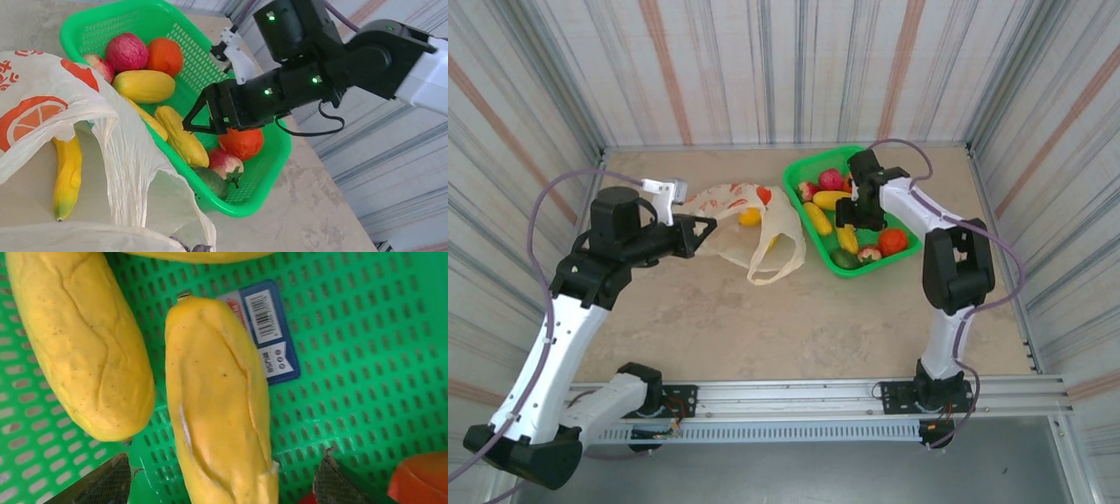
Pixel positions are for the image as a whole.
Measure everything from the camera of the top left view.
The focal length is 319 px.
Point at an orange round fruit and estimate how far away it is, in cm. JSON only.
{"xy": [165, 54], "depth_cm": 55.2}
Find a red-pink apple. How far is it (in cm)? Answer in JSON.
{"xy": [126, 52], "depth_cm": 51.1}
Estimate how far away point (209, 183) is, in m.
0.47
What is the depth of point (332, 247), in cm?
63.9
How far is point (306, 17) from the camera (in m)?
0.34
